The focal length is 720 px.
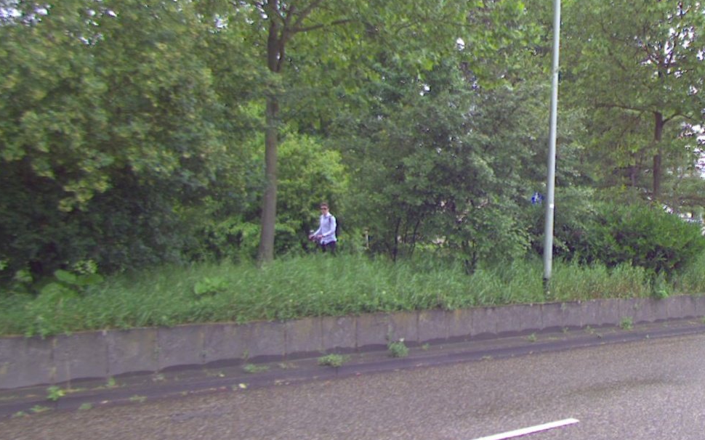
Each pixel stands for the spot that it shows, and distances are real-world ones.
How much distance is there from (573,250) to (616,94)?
7.25 meters

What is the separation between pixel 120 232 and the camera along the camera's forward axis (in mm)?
9490

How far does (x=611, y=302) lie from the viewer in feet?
40.3

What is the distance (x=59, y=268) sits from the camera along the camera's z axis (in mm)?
9053

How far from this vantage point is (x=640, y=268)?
12.9 metres

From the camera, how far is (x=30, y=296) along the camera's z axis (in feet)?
27.5

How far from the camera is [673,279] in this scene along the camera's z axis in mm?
13831

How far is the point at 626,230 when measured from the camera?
13.6m

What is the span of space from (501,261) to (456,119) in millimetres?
2362

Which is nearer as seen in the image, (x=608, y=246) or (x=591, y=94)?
(x=608, y=246)

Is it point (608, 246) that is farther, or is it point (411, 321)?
point (608, 246)

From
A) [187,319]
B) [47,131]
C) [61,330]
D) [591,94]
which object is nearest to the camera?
[47,131]

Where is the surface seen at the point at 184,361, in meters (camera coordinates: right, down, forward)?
(-1.82, 1.53, 8.42)

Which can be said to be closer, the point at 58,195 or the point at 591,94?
the point at 58,195

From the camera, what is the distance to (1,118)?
7.84 metres

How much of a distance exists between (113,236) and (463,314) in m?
4.77

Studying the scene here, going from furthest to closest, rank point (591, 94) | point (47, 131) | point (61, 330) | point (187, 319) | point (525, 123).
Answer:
point (591, 94), point (525, 123), point (187, 319), point (61, 330), point (47, 131)

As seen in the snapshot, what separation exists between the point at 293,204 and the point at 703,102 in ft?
36.5

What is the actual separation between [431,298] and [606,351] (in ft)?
9.13

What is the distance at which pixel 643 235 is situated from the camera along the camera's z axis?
527 inches

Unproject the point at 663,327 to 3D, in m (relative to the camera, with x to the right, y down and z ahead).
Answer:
(5.62, 1.87, 12.34)

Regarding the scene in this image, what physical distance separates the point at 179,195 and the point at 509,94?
512cm

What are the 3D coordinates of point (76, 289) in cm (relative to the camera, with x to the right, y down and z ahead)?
(-316, 79, 912)
